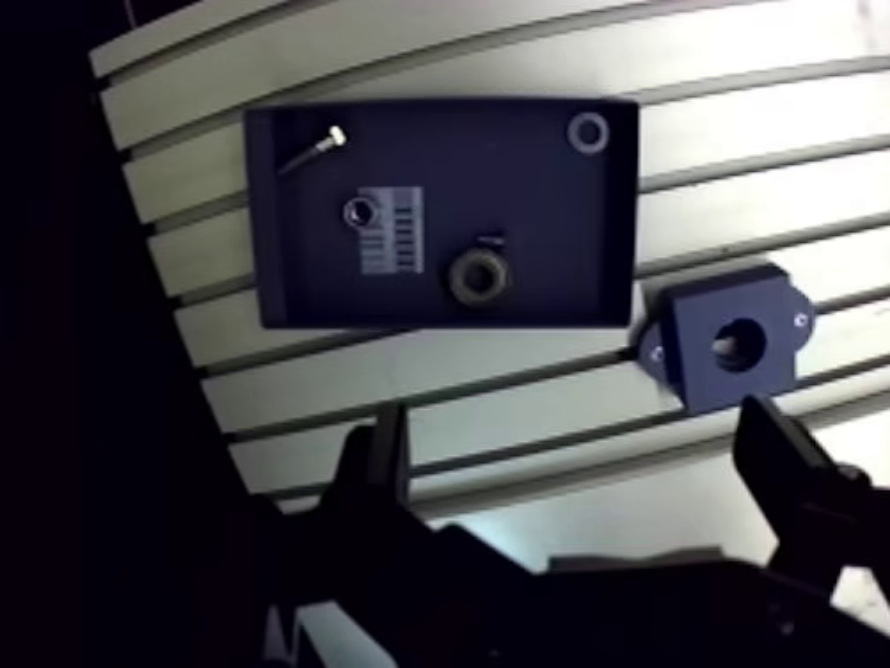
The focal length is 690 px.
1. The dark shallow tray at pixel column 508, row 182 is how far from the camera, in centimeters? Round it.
37 cm.
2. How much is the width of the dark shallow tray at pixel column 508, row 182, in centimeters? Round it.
13 cm.
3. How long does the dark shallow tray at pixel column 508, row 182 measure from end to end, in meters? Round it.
0.21 m.
